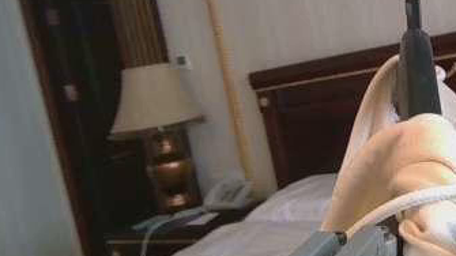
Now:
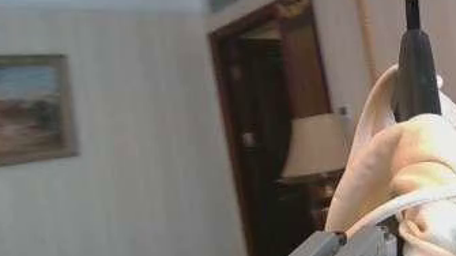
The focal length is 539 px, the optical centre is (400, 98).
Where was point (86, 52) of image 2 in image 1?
out of view
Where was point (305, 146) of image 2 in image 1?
[138, 98]
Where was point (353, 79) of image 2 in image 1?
[192, 26]
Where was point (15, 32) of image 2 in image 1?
out of view
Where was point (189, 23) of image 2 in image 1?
out of view
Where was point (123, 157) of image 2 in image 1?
out of view
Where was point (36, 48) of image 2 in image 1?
out of view
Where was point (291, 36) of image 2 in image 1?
out of view
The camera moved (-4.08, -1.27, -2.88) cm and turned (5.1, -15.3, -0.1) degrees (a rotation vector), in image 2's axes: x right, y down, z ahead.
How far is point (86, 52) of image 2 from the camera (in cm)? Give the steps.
Same point in image 1: out of view, so can't triangulate
Depth by eye ≈ 325.2 cm
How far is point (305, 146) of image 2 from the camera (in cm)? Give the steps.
Same point in image 1: (138, 98)
Lens distortion: small
Corrected for the turn = (138, 98) rotated by (-5.1, 15.3, 0.1) degrees = (298, 144)
Disparity in x = 298 − 305 = -7 px, too small to triangulate
Depth by eye ≈ 273.8 cm
